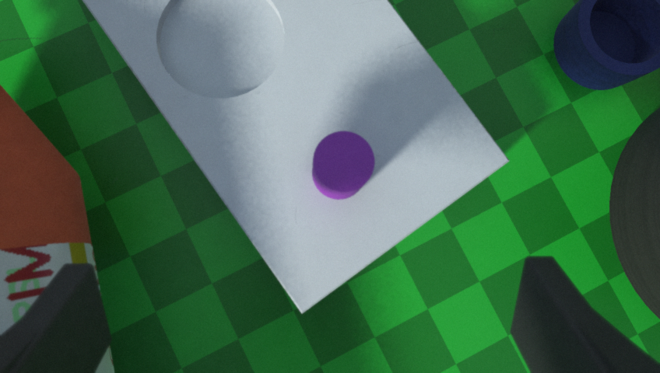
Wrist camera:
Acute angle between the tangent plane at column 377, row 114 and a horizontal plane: 0 degrees
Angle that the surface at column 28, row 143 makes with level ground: 78 degrees
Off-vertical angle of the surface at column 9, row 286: 32 degrees
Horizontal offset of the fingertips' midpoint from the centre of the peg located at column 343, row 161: 1.2 inches
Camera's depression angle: 83 degrees
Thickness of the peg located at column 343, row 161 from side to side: 0.6 inches
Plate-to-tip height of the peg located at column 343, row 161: 0.7 inches
